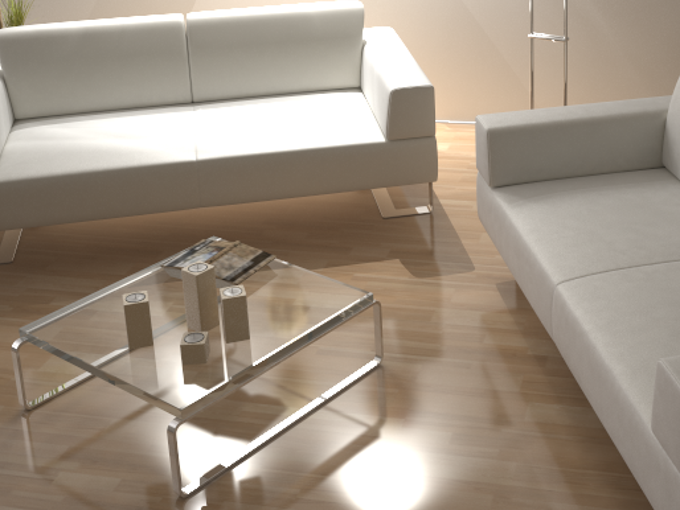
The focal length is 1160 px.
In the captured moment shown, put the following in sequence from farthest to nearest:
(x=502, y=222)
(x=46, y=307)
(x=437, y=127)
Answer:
(x=437, y=127), (x=46, y=307), (x=502, y=222)

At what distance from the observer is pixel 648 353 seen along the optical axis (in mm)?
2829

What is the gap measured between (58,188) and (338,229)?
1.04 m

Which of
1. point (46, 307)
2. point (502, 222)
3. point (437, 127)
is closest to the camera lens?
point (502, 222)

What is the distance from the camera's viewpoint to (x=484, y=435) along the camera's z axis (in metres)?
3.27

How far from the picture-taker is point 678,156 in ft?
12.2

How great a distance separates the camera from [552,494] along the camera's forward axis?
3.02 m

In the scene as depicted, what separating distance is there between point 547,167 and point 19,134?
2.05 meters

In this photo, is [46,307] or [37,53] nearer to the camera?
[46,307]

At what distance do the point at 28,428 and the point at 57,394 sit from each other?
0.17 metres

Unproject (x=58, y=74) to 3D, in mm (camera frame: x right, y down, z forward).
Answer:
(-1107, -715, 4645)

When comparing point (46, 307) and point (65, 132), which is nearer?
point (46, 307)

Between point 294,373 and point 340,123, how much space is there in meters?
1.17

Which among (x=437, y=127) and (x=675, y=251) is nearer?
(x=675, y=251)

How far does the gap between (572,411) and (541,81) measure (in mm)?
2324

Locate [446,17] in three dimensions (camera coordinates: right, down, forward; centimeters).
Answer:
(49, -109, 528)

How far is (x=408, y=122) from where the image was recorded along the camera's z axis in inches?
168

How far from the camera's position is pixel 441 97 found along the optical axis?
5464mm

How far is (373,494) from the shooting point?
3.08 m

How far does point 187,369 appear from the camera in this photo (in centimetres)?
321

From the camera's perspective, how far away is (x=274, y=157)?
13.9 ft

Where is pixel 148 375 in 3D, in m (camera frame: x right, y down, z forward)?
(-0.49, 0.31, 3.19)

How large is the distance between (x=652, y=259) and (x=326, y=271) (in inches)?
52.5
